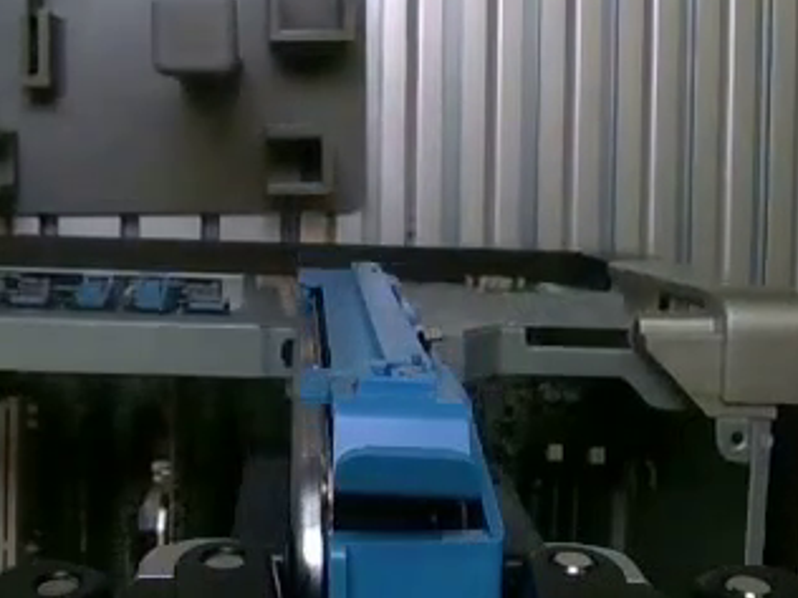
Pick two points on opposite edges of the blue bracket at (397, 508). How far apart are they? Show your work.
Actual span ≈ 2.0 cm
Opposite edges: (335, 515), (496, 499)
Span in the image = √((496 - 335)² + (515 - 499)²) = 162 px
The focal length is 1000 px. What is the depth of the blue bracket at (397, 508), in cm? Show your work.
Distance from the camera = focal length × actual span / span in the image = 1000 × 2.0 / 162 = 12.3 cm
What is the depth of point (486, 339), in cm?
33.5
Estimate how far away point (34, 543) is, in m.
0.465
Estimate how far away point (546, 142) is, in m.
0.498
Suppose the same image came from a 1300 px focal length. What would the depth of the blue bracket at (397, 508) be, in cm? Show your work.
Distance from the camera = focal length × actual span / span in the image = 1300 × 2.0 / 162 = 16.0 cm
